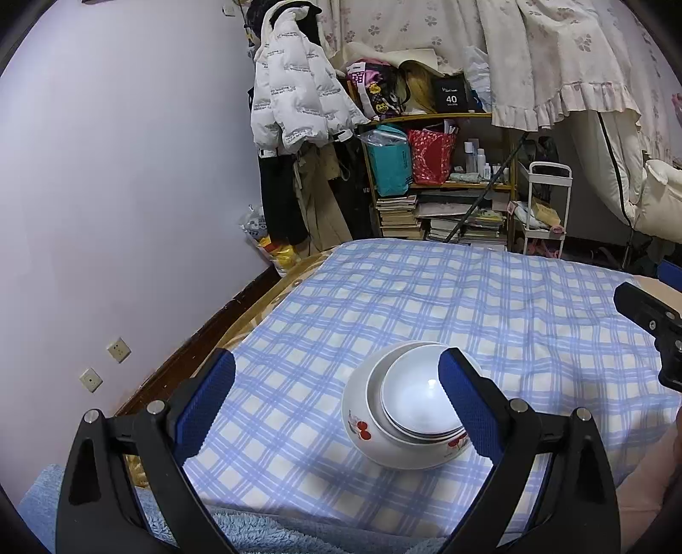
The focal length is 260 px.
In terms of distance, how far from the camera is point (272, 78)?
0.717 m

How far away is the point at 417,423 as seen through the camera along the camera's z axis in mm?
217

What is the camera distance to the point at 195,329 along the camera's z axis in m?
1.090

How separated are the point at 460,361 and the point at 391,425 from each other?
0.580 ft

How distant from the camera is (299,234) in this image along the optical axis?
4.000 feet

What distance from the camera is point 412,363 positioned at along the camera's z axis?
0.272 meters

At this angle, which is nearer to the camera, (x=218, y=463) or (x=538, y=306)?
(x=218, y=463)

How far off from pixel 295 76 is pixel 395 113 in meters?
0.455

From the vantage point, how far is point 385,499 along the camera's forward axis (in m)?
0.209

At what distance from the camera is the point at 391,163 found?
101.0cm

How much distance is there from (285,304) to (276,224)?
27.64 inches

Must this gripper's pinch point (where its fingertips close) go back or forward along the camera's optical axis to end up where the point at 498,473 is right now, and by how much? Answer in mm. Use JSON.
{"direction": "back", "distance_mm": 90}

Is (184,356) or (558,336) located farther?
(184,356)

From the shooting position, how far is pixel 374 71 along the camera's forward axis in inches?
32.29

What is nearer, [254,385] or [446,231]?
[254,385]

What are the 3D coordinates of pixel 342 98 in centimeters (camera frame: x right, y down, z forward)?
(1.7, -72.3, 88.1)

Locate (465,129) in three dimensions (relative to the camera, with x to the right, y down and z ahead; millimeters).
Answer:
(599, -697, 990)

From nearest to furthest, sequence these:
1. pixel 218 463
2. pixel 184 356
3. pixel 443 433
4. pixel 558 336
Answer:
pixel 443 433, pixel 218 463, pixel 558 336, pixel 184 356

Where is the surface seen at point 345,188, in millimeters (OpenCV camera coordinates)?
(40, -436, 1242)

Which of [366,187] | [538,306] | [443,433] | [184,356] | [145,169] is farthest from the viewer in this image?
[366,187]

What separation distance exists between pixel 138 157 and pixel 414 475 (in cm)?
123.1

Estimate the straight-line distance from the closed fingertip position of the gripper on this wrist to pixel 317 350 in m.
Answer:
0.303

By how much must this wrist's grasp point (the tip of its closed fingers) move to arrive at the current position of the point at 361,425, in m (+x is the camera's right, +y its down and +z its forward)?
(0.028, 0.137, 0.140)

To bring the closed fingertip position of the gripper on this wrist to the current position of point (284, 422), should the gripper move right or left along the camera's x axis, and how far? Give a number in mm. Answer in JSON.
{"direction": "left", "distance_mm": 71}

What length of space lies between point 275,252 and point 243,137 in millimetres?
618

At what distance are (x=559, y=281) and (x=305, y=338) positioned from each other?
525mm

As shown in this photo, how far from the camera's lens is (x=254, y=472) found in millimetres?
252
